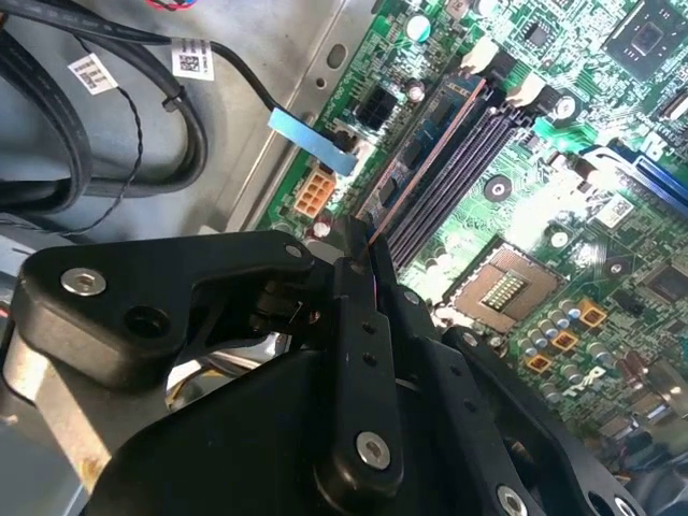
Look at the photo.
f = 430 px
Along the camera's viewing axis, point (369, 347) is 86 millimeters out.
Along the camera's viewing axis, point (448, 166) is 170 millimeters out.
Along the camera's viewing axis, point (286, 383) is 78 millimeters out.
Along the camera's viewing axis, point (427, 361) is 91 millimeters out.
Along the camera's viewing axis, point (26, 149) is 183 millimeters out.
